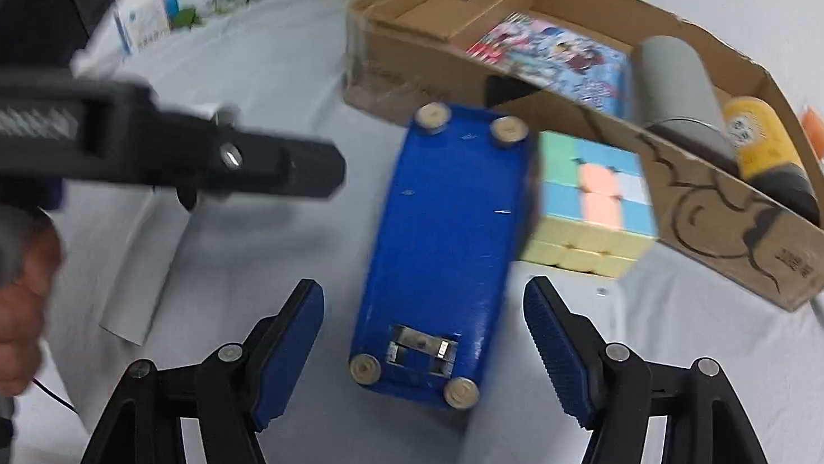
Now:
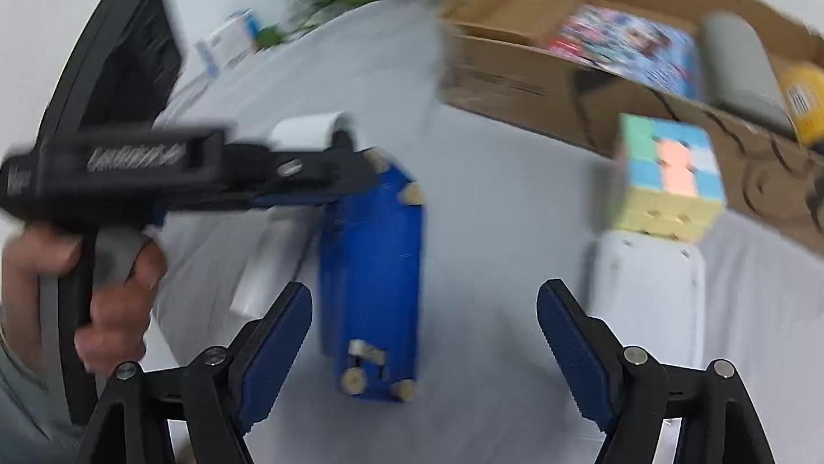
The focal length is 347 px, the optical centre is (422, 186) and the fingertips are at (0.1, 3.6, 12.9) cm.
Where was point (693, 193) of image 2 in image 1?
[616, 224]
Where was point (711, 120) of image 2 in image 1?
[643, 144]
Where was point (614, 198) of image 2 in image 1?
[522, 226]
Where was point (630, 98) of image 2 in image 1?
[551, 113]
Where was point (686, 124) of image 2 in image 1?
[614, 147]
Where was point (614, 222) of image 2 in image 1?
[520, 253]
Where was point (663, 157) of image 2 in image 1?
[584, 182]
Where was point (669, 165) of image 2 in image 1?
[591, 191]
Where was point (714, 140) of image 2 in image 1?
[645, 166]
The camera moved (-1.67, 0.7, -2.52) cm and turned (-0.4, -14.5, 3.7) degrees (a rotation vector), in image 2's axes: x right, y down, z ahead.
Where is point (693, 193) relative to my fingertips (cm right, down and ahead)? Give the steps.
Match in image 1: (616, 224)
Lens distortion: too large to triangulate
Depth by eye ≈ 13.3 cm
Right of the camera ≈ 13.4 cm
Down from the camera ≈ 0.3 cm
From the fingertips = (right, down, depth) - fingertips = (13.4, 0.3, 13.3) - (0.1, 3.6, 12.9) = (13.3, -3.3, 0.4) cm
Would closing now pinch that exact spot? no
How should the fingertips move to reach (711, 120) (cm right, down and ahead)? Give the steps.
Match in image 1: (643, 144)
Lens distortion: too large to triangulate
Depth by eye ≈ 15.1 cm
Right of the camera ≈ 17.3 cm
Down from the camera ≈ -3.9 cm
From the fingertips = (right, down, depth) - fingertips = (17.3, -3.9, 15.1) - (0.1, 3.6, 12.9) = (17.2, -7.5, 2.2) cm
Would closing now pinch that exact spot? no
